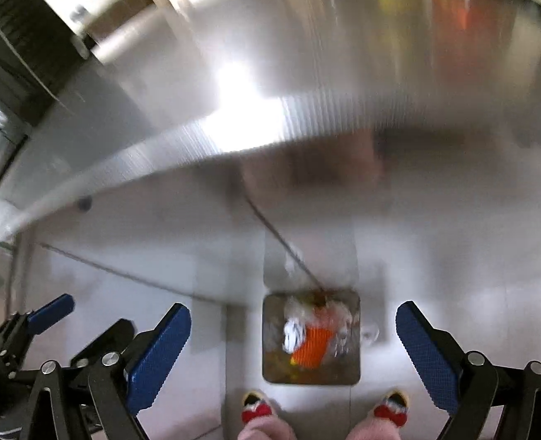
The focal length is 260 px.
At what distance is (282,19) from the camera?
108 mm

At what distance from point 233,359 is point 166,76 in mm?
852

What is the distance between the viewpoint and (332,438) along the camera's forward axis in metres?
0.569

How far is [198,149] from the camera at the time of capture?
0.253 feet

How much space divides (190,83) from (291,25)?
2.29 inches

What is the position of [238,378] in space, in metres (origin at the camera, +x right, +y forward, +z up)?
(-0.118, 0.734, -0.530)

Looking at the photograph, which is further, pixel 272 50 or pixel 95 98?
pixel 95 98

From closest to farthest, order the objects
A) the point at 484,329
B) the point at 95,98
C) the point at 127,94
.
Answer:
1. the point at 127,94
2. the point at 95,98
3. the point at 484,329

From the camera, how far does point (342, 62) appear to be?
0.246 feet

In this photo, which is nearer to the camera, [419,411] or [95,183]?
[95,183]

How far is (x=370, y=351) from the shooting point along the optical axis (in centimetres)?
57.8

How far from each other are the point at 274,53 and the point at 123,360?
0.129 meters

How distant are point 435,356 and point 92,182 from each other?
15.7 centimetres

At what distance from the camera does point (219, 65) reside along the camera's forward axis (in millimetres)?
99

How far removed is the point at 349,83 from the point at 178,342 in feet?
0.385

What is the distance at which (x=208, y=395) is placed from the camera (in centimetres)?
62.9

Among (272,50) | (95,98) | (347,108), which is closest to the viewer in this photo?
(347,108)

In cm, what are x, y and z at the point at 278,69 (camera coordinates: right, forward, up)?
(0.2, 8.3, 5.6)

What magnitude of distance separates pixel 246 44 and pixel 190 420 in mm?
795

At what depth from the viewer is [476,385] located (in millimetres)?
44

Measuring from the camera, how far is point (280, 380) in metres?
0.446

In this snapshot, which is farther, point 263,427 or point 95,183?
point 263,427

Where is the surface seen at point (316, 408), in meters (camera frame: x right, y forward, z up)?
(0.135, 0.633, -0.591)
